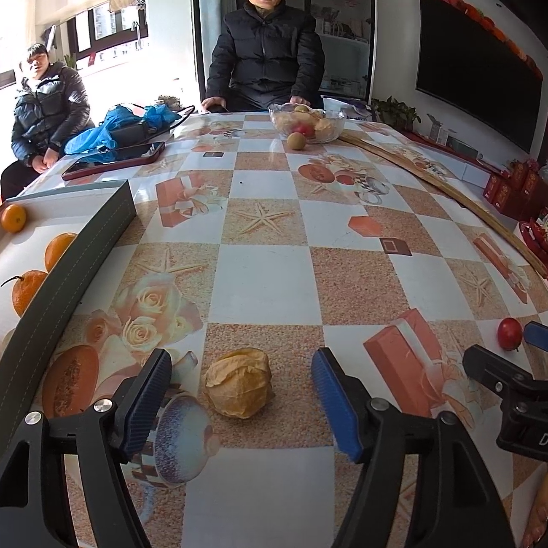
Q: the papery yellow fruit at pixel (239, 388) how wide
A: About 1.1 in
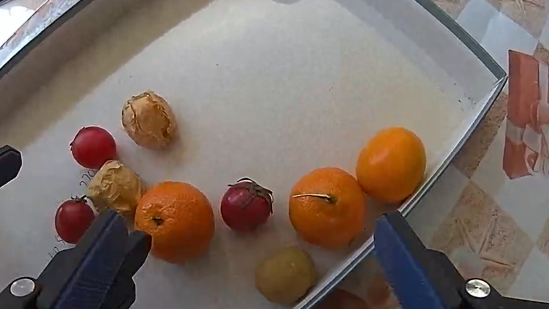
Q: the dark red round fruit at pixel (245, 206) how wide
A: About 0.9 in
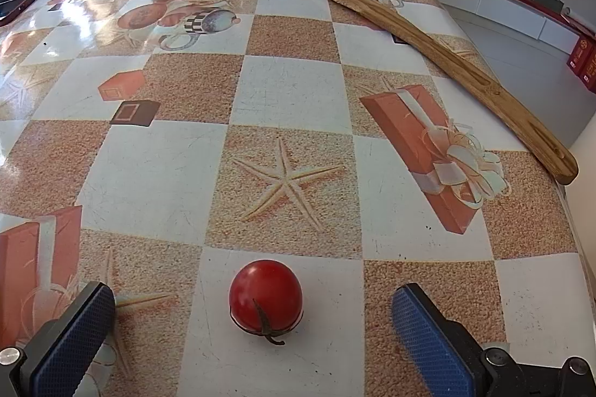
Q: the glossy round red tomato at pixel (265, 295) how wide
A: About 1.0 in
